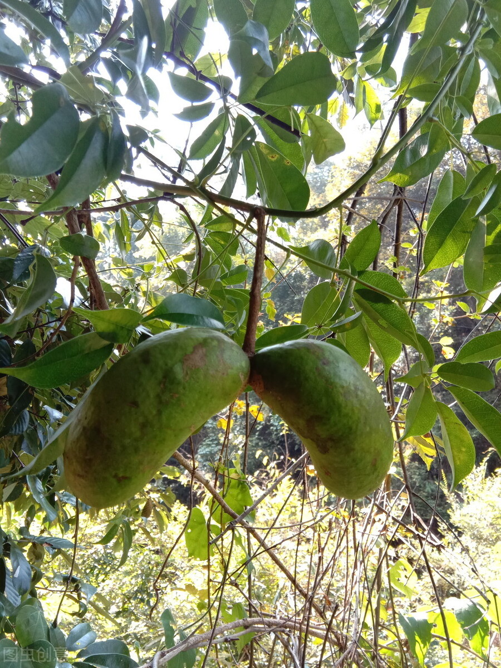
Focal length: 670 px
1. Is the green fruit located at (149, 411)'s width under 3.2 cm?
No.
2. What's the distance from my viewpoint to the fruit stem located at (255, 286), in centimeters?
39.1 cm.
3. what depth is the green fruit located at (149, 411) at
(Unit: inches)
13.3 in.
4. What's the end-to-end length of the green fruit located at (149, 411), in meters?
0.111 m.
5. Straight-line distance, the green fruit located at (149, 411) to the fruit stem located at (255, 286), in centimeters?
10.1 cm.
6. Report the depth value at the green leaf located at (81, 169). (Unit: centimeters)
35.1 cm.
